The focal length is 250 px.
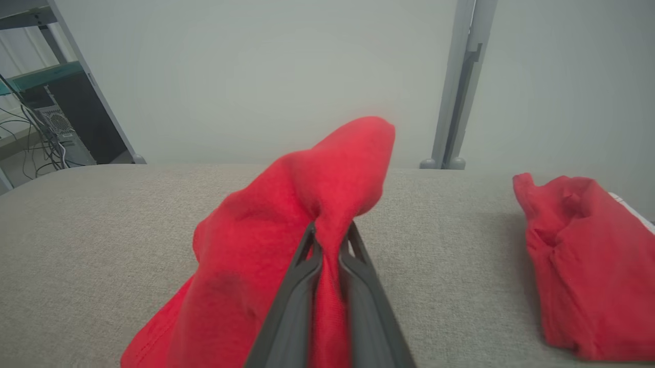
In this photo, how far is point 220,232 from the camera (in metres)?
0.116

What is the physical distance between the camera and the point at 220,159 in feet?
2.575

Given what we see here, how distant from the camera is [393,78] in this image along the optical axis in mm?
568

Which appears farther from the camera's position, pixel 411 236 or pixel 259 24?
pixel 259 24

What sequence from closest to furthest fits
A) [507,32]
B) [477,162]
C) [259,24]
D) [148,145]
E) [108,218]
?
[108,218] < [507,32] < [259,24] < [477,162] < [148,145]

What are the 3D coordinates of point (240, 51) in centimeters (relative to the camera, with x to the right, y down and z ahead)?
(-20.7, -36.6, 59.1)

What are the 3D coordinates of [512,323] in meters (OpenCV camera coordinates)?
(0.143, 0.092, 0.191)

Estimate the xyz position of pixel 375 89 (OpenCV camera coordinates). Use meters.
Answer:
(0.112, -0.272, 0.587)

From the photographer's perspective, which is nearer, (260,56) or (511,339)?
(511,339)

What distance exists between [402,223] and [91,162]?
1640 mm

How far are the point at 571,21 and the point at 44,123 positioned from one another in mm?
1858

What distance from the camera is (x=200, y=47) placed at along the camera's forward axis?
1.972 feet

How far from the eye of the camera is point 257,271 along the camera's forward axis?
0.352 ft

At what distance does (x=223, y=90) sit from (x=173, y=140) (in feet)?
0.843

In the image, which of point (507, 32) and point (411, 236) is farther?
point (507, 32)

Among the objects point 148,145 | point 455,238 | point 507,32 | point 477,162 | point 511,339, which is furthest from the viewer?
point 148,145

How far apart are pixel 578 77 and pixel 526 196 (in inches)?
19.97

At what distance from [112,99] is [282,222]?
0.932m

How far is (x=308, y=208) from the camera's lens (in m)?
0.100

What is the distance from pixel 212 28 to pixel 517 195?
68.8 cm

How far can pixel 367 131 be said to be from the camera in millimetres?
108

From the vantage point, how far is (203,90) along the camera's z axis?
0.662 meters

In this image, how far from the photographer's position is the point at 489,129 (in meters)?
0.594
